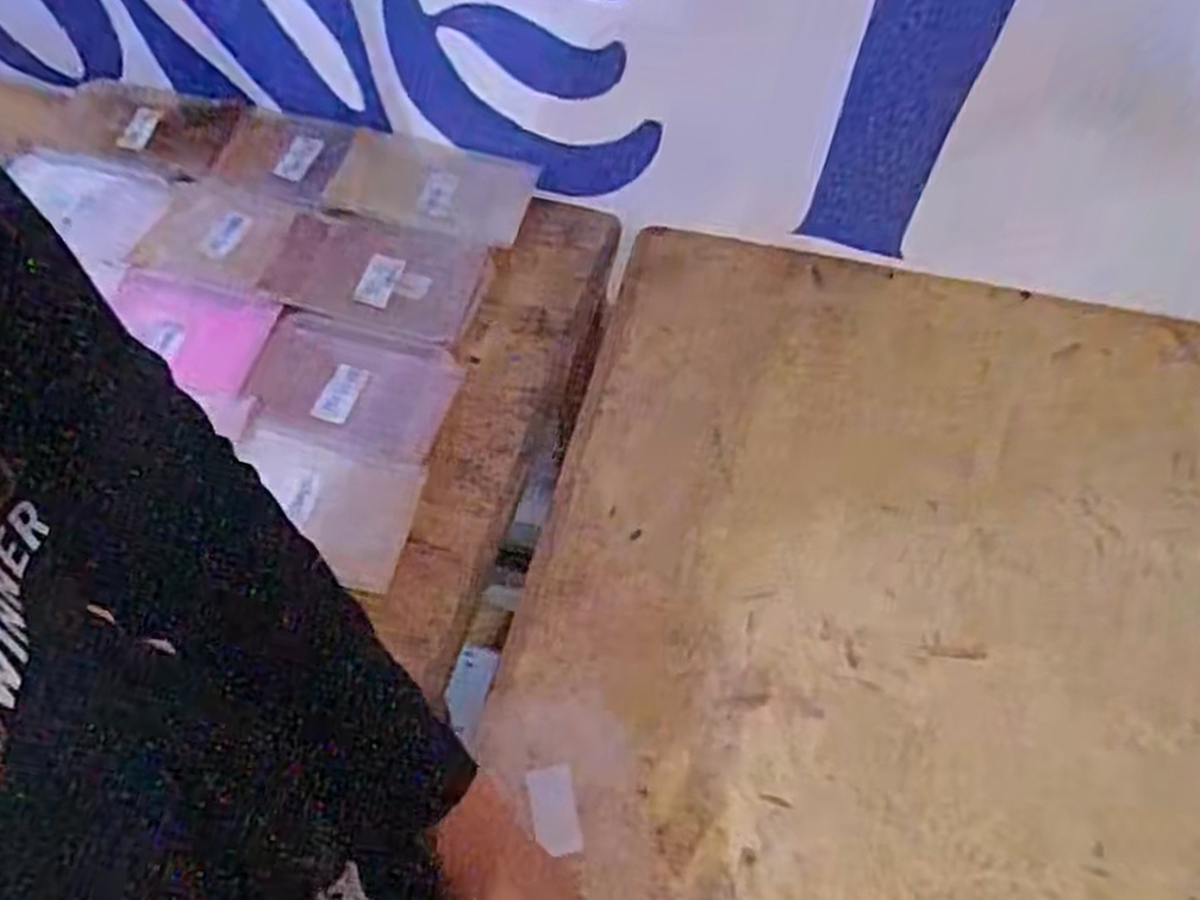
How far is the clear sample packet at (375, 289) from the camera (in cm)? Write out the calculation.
Opposite edges: (281, 247), (474, 305)
True span ≈ 19.3 cm
Span in pixels = √((474 - 281)² + (305 - 247)²) = 202 px
Focal length ≈ 920 px
Depth = focal length × true span / span in pixels = 920 × 19.3 / 202 = 87.9 cm
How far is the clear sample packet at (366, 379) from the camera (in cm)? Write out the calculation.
Opposite edges: (256, 362), (446, 415)
True span ≈ 17.6 cm
Span in pixels = √((446 - 256)² + (415 - 362)²) = 197 px
Depth = focal length × true span / span in pixels = 920 × 17.6 / 197 = 82.2 cm
